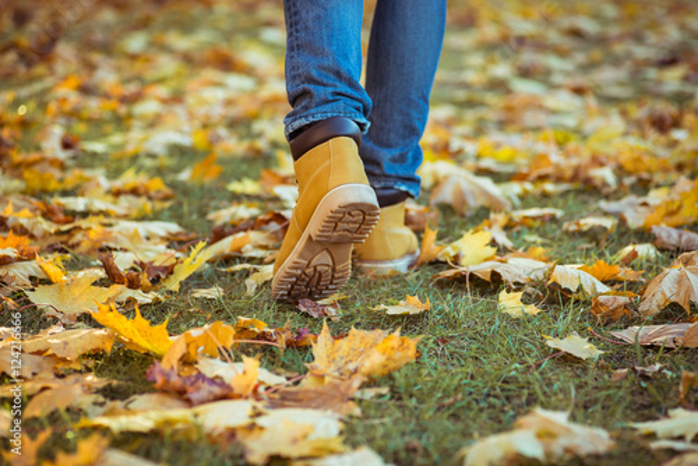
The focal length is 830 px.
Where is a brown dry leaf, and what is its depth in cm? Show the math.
Location: (503, 269)
Endpoints: (434, 275), (549, 268)
Size in pixels = √((549 − 434)² + (275 − 268)²) = 115 px
Actual size ≈ 18.1 cm
Depth = focal length × actual size ÷ size in pixels = 830 × 18.1 ÷ 115 = 130.6 cm
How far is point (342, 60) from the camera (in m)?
1.128
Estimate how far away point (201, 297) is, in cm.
129.0
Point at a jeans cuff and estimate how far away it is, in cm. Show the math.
Location: (325, 116)
Endpoints: (286, 123), (366, 119)
Size in pixels = √((366 − 286)² + (123 − 119)²) = 80 px
Actual size ≈ 11.1 cm
Depth = focal length × actual size ÷ size in pixels = 830 × 11.1 ÷ 80 = 115.2 cm
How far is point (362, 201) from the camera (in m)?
1.106
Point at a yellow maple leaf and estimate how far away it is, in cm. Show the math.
Location: (360, 355)
Endpoints: (307, 366), (416, 348)
Size in pixels = √((416 − 307)² + (366 − 348)²) = 110 px
Actual size ≈ 14.0 cm
Depth = focal length × actual size ÷ size in pixels = 830 × 14.0 ÷ 110 = 105.6 cm
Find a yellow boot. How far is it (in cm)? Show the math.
Location: (324, 221)
Endpoints: (302, 297), (349, 137)
Size in pixels = √((349 − 302)² + (297 − 137)²) = 167 px
Actual size ≈ 23.3 cm
Depth = focal length × actual size ÷ size in pixels = 830 × 23.3 ÷ 167 = 115.8 cm
